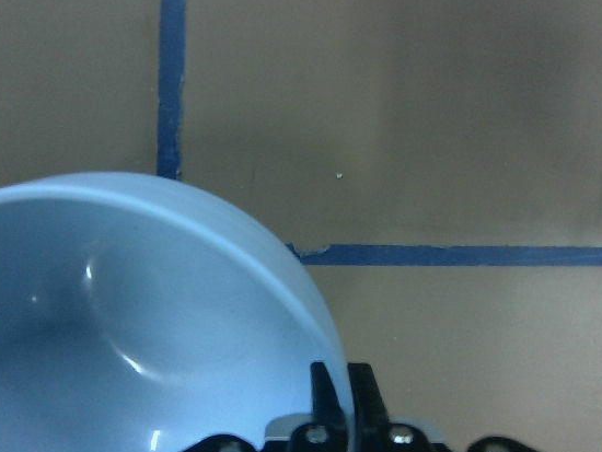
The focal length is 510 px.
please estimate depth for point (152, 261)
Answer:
19.1 centimetres
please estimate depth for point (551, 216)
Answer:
25.1 centimetres
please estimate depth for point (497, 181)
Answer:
24.2 centimetres
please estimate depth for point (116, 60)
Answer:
20.0 centimetres
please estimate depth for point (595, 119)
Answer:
24.6 centimetres
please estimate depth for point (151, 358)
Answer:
19.9 centimetres
